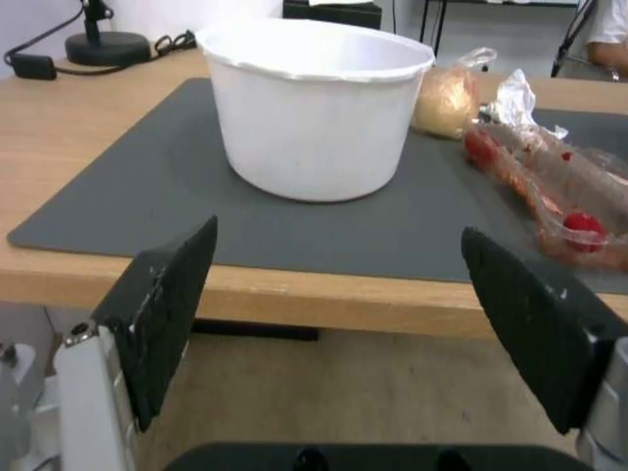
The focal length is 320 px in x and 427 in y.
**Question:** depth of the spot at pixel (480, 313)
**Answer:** 8.8 in

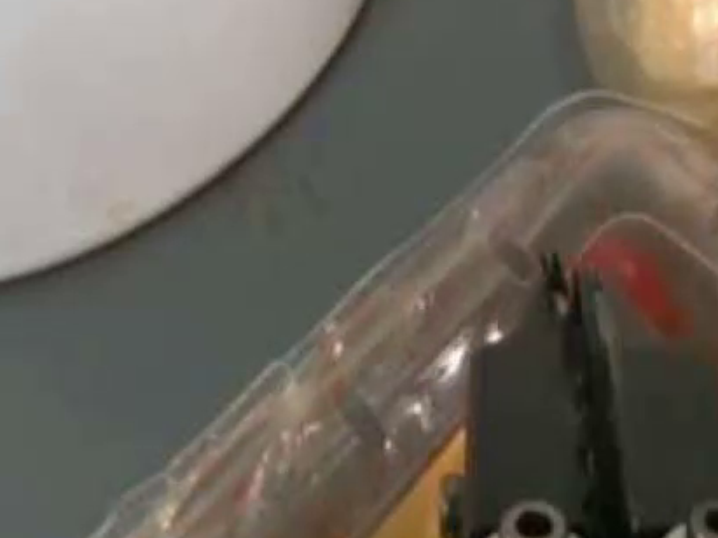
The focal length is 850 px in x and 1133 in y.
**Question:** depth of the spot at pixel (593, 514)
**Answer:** 3.9 in

